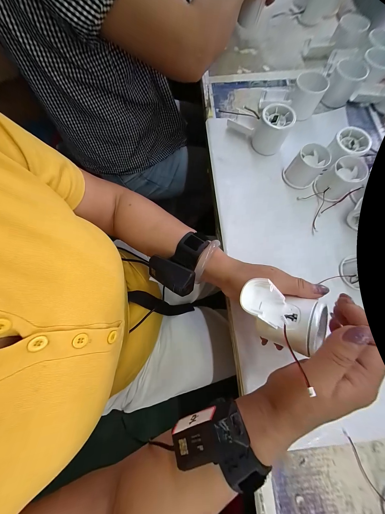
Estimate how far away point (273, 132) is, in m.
0.305
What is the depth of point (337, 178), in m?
0.282
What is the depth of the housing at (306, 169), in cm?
31.6
